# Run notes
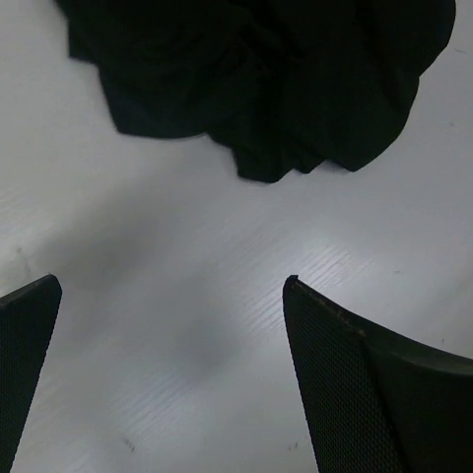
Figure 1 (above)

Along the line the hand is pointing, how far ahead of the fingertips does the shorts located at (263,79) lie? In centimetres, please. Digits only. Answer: 16.0
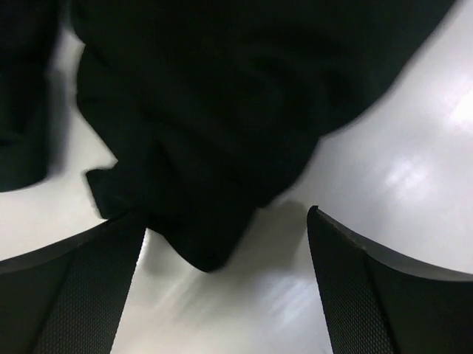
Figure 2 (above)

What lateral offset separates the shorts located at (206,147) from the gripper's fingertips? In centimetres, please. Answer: 0.9 left
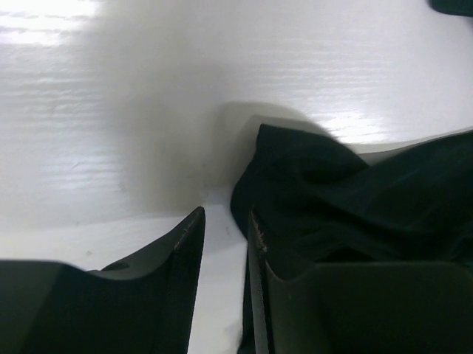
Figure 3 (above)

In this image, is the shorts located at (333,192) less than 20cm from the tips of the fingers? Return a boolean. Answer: true
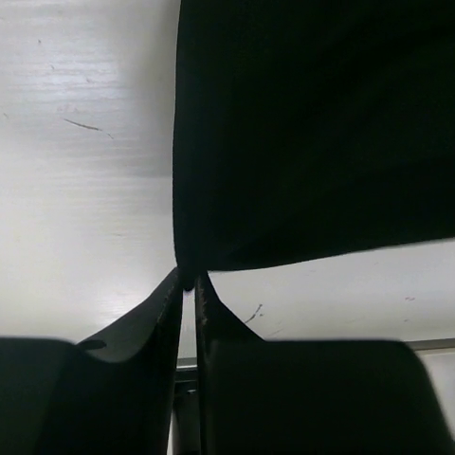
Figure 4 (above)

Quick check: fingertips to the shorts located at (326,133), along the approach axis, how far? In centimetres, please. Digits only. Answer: 5.2
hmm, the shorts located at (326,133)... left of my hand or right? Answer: right
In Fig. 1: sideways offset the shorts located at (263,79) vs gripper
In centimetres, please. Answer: 5.6 right
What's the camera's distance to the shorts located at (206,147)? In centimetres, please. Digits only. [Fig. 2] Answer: 14.1
